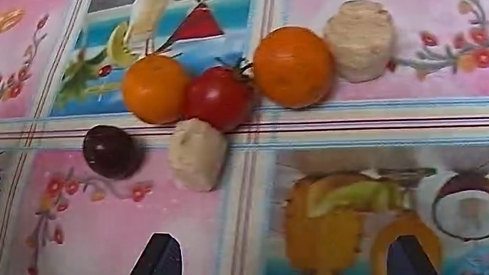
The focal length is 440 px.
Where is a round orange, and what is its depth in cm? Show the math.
Pixel: (291, 59)
Edge pixels: (253, 66), (334, 66)
Size in pixels = 334 - 253 = 81 px
True size ≈ 3.5 cm
Depth = focal length × true size / size in pixels = 440 × 3.5 / 81 = 19.0 cm
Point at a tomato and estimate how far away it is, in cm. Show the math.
Pixel: (220, 97)
Edge pixels: (185, 98), (254, 98)
Size in pixels = 254 - 185 = 69 px
True size ≈ 3.1 cm
Depth = focal length × true size / size in pixels = 440 × 3.1 / 69 = 19.8 cm
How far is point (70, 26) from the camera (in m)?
0.276
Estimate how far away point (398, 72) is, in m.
0.205
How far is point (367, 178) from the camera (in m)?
0.184
